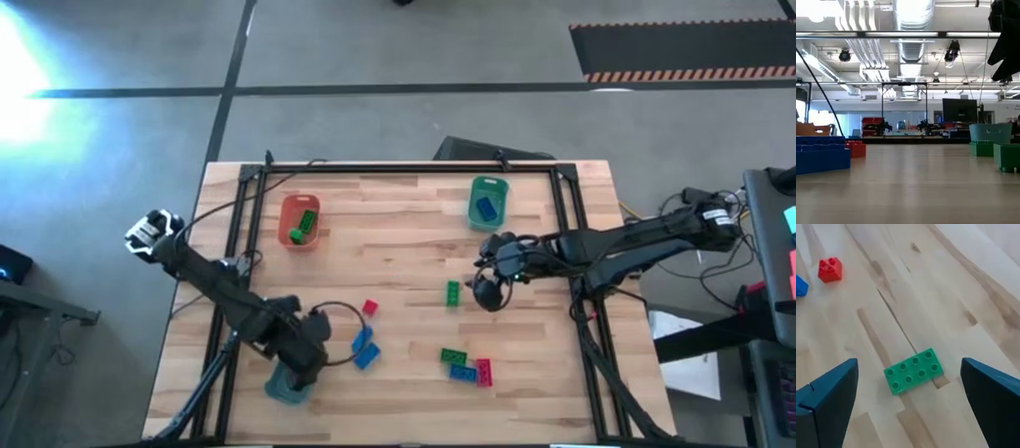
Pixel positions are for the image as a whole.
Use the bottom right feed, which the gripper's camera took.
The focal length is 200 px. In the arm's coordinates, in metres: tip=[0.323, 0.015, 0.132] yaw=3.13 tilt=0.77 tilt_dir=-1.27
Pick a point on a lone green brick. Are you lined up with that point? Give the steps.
Lone green brick: at (914, 371)
Going straight down, the gripper lands at: (939, 392)
Error right in the image ≈ -0.024 m
Error up in the image ≈ 0.022 m
Image right, in the arm's axes = (cos(yaw), sin(yaw)) = (cos(3.13), sin(3.13)) = (-1.000, 0.012)
Image up, in the arm's axes = (-sin(yaw), cos(yaw)) = (-0.012, -1.000)
Move = error right · image right + error up · image up = -0.024 · (-1.000, 0.012) + 0.022 · (-0.012, -1.000) = (0.024, -0.022) m
Goal = tip + move = (0.323, 0.015) + (0.024, -0.022) = (0.347, -0.007) m
Distance to move = √(0.024² + (-0.022)²) = 0.033 m
Lined up (within 0.02 m)? 0.033 ≥ 0.02, so no
